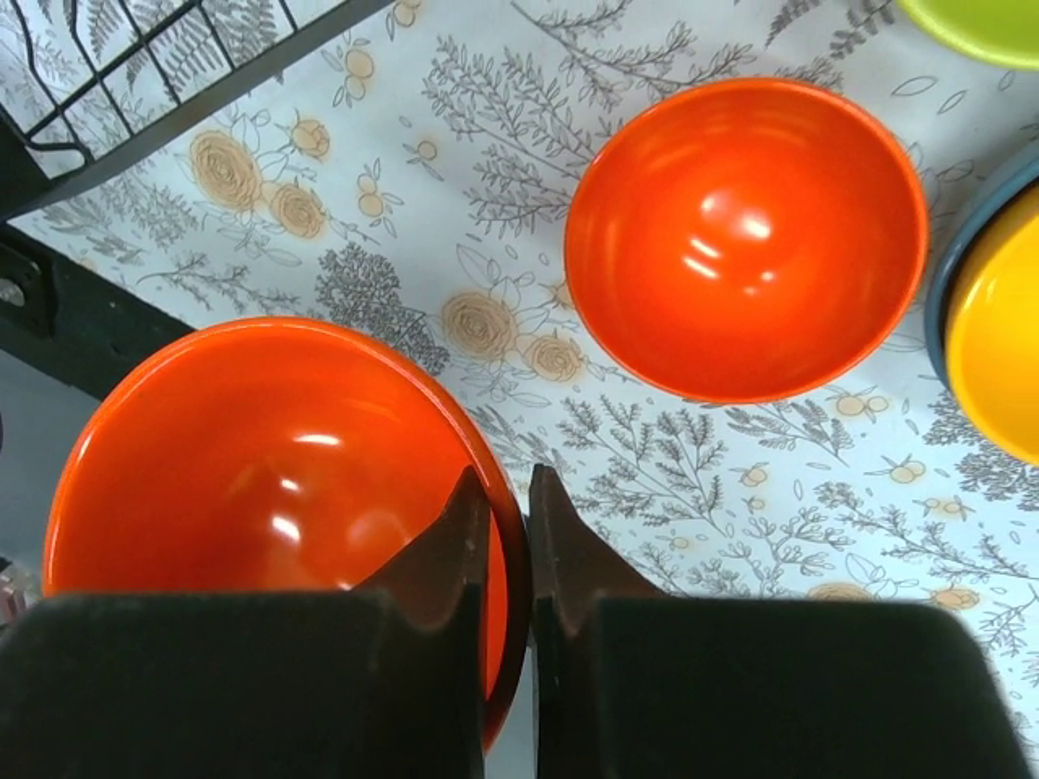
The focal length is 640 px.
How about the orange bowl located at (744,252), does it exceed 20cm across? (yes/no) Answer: no
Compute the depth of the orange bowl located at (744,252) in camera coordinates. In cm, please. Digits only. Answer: 23.5
